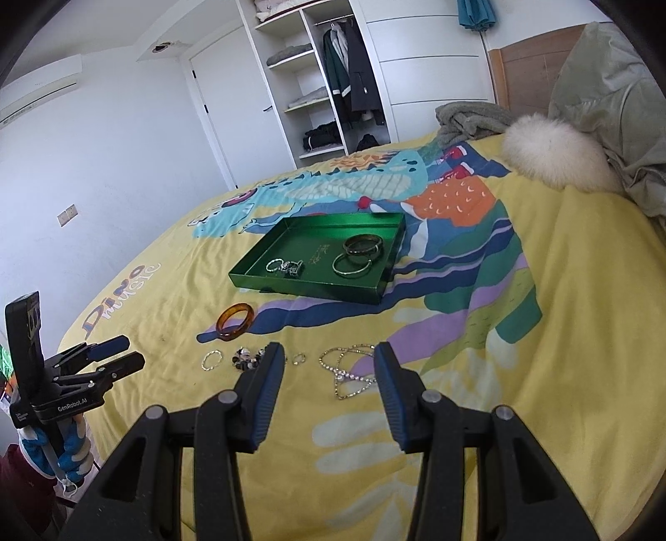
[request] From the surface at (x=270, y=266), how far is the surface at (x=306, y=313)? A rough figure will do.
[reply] About 7 inches.
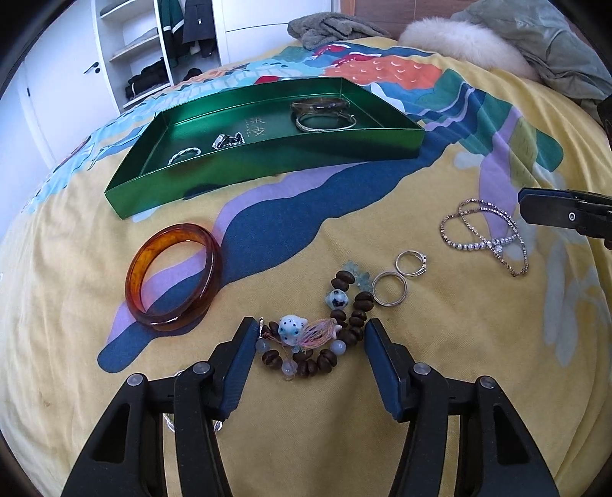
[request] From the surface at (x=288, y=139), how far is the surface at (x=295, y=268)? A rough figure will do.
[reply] About 4 inches.
